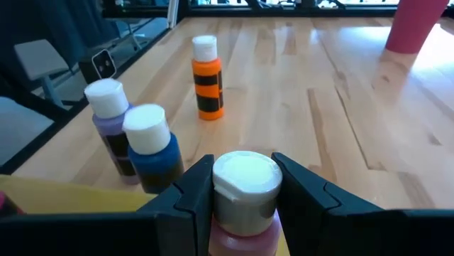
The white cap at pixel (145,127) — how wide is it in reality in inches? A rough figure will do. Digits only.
1
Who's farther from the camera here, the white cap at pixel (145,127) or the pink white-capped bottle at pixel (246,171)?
white cap
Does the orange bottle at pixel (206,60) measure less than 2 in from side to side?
Yes
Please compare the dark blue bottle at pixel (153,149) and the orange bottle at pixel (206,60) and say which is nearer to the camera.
dark blue bottle
